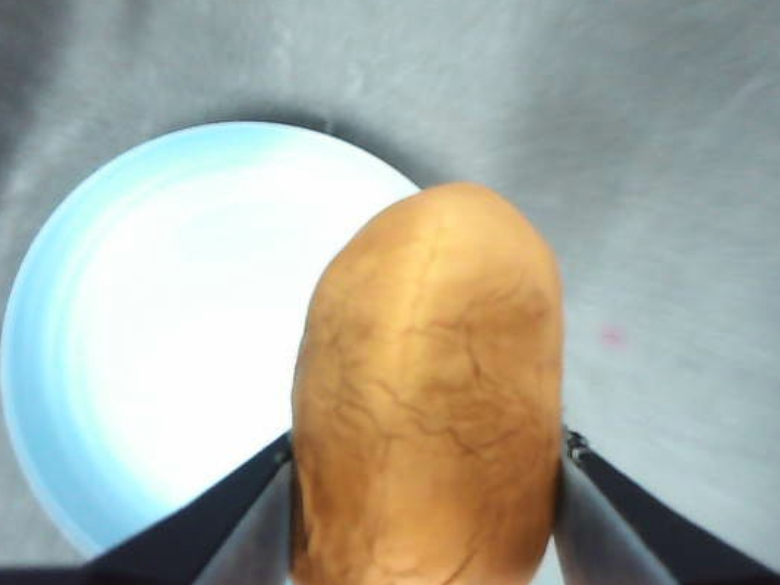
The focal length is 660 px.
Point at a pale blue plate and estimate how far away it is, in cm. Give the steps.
Location: (162, 291)
Endpoints: (58, 524), (274, 124)
Apparent span = sqrt((274 - 58)**2 + (524 - 124)**2) = 455 px
Physical span ~ 18.3 cm
Distance from the camera = focal length * physical span / apparent span = 660 * 18.3 / 455 = 26.5 cm
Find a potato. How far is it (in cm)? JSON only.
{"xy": [425, 400], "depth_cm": 10.0}
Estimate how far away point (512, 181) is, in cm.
29.8
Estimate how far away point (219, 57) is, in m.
0.287
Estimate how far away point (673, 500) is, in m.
0.314
